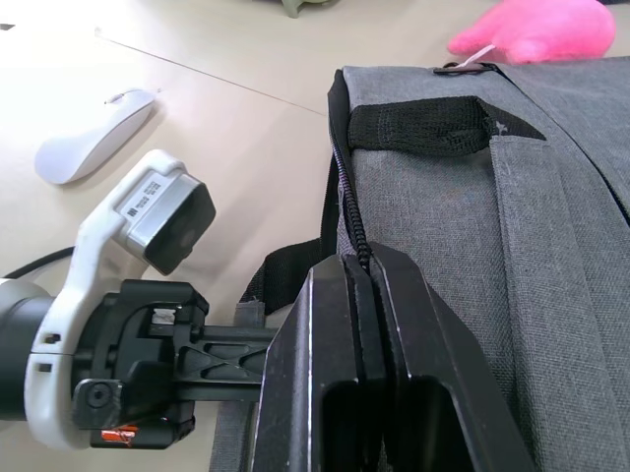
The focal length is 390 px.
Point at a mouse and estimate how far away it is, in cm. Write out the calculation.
Pixel: (71, 154)
Edges: (42, 176), (152, 93)
Span in the image = sqrt((152 - 42)**2 + (176 - 93)**2) = 138 px
True span ~ 11.4 cm
Depth = focal length * true span / span in the image = 390 * 11.4 / 138 = 32.2 cm
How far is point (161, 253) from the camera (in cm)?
16.3
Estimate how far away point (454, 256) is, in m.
0.110
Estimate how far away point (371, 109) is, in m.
0.140
